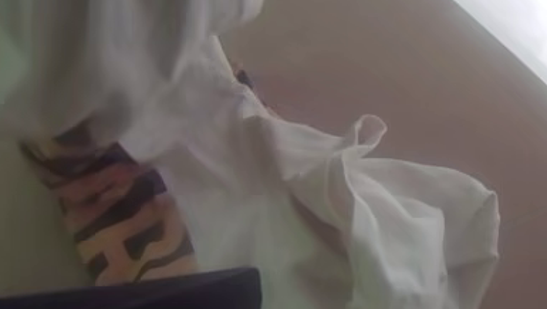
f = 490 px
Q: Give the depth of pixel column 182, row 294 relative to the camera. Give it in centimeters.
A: 7.7 cm
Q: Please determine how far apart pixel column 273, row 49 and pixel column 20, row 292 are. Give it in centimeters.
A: 28.4 cm
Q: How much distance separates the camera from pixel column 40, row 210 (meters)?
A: 0.350 m
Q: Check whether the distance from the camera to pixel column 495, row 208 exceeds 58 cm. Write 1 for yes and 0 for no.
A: 0
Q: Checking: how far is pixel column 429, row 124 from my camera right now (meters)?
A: 0.375 m
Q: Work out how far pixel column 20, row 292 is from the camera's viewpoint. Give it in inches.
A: 12.6 in
